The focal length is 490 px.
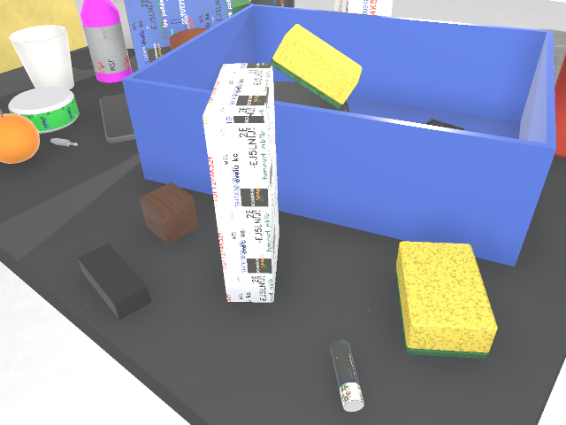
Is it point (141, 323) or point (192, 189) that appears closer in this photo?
point (141, 323)

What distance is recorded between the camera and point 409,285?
377mm

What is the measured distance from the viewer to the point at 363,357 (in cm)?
36.8

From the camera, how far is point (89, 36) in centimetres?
76.4

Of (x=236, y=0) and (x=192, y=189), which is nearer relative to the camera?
(x=192, y=189)

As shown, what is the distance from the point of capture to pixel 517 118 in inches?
25.74

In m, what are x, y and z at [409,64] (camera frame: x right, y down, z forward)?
(0.173, -0.201, 0.669)

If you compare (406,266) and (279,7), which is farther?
(279,7)

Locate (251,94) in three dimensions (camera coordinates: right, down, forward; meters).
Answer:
(-0.021, -0.080, 0.335)

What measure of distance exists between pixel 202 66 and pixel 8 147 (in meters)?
0.247

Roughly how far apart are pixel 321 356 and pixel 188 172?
261 millimetres

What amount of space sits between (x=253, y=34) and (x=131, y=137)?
24.2 centimetres

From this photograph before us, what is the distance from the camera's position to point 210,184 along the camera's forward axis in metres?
0.534

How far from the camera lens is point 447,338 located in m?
0.354

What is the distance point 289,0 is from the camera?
2.749ft

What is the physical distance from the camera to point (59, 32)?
0.773m

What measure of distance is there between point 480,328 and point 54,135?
0.579 meters

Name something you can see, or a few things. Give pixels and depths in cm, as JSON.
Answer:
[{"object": "box", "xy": [244, 178], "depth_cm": 33.9}, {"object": "cup", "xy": [45, 55], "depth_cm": 72.9}, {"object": "sponge", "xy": [317, 65], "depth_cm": 55.4}]
